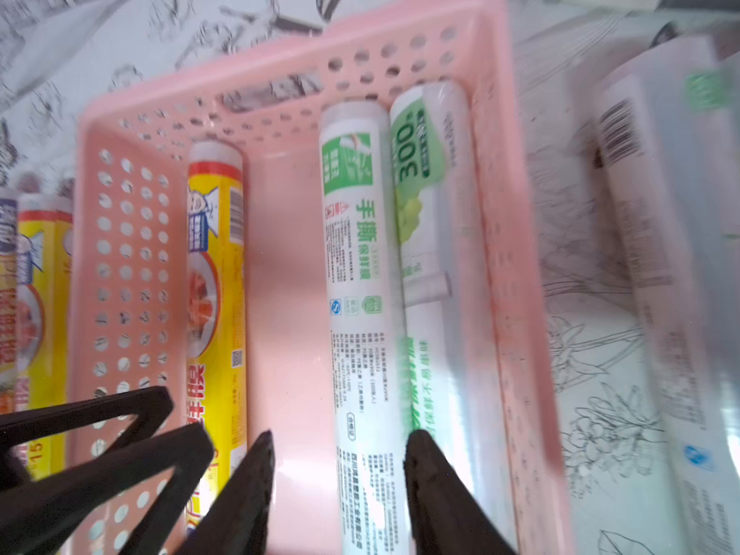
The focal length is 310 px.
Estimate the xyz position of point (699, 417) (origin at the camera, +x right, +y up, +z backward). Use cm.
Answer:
(15.1, -6.0, -16.0)

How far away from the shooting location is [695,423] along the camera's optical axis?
16.1 cm

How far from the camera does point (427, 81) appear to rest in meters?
0.18

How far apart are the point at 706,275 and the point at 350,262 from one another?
167mm

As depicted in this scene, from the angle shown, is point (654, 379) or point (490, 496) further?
point (654, 379)

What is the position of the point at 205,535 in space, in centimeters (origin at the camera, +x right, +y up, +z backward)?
(-3.2, -4.7, -5.8)

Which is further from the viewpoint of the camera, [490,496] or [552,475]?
[490,496]

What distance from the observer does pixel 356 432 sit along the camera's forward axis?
174 mm

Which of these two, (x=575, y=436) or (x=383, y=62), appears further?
(x=575, y=436)

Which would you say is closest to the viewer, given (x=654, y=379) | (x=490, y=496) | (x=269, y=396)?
(x=490, y=496)

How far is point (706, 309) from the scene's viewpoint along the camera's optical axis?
157 millimetres

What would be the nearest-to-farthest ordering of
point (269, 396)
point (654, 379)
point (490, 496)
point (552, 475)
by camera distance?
point (552, 475) < point (490, 496) < point (654, 379) < point (269, 396)

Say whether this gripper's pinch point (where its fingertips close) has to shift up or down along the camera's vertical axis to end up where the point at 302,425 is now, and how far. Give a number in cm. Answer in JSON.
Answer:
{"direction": "down", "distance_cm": 5.2}

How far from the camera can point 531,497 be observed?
153 mm

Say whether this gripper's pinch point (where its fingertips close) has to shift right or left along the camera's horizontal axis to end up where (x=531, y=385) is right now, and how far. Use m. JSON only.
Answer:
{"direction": "right", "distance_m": 0.074}

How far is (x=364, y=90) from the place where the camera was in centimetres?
18.8

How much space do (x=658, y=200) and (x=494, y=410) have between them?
0.412 feet

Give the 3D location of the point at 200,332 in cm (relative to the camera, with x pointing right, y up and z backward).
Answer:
(-11.9, -3.6, -20.8)

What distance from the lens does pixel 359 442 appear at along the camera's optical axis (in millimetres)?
173

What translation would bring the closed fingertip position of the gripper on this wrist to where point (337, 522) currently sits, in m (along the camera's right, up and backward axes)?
(-0.015, -0.109, -0.121)

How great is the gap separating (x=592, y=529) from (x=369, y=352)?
0.16 meters

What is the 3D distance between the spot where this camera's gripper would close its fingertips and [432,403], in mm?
89

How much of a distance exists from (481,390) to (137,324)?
8.90 inches

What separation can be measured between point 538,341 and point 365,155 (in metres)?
0.13

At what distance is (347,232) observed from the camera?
18.6 cm

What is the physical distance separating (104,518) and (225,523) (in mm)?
197

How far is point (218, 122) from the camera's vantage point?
205 millimetres
